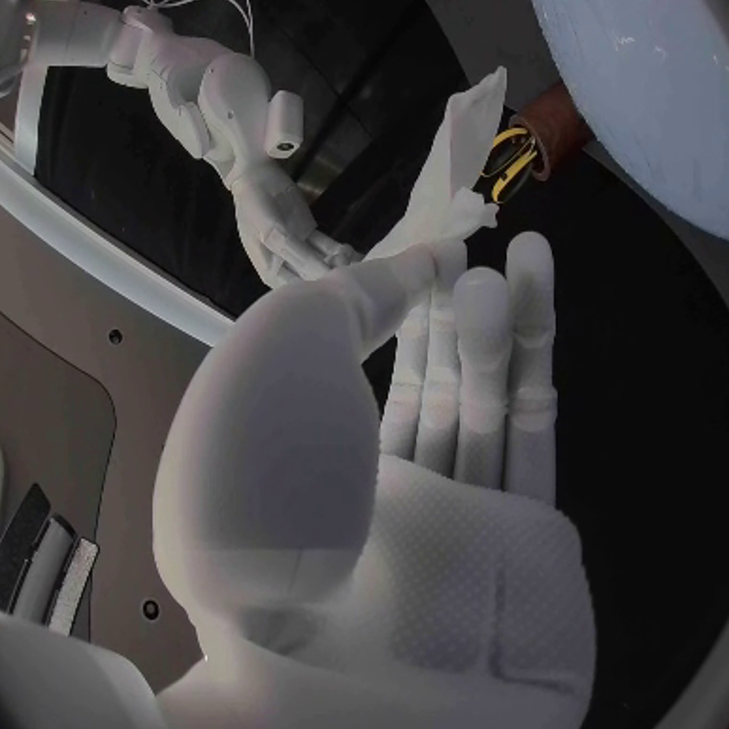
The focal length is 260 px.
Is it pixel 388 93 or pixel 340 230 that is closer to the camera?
pixel 388 93

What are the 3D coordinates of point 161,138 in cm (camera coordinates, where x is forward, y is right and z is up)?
(73.6, -91.0, 78.7)

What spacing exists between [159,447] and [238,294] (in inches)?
34.39

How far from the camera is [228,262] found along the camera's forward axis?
130.6cm

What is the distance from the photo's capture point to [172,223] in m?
1.055

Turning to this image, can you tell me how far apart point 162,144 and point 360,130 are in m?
0.912

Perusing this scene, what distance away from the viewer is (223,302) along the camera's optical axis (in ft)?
4.998

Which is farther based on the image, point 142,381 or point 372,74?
point 142,381

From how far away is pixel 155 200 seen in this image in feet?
3.074

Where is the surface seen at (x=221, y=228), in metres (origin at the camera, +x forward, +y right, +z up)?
(1.143, -0.755, 0.561)

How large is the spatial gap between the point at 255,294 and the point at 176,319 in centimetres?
51.3

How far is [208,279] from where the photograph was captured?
1.375m

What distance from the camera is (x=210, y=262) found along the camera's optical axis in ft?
4.209

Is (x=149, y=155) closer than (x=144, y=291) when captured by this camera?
Yes

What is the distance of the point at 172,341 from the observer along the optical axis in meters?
1.222

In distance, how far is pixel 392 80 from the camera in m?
0.763

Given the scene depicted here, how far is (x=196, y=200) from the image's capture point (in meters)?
1.001

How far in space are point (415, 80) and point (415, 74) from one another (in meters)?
0.020

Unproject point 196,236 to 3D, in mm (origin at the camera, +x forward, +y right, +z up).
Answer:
(1144, -916, 545)

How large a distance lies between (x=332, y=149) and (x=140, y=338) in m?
1.262

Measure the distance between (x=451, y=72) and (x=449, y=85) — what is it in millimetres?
48
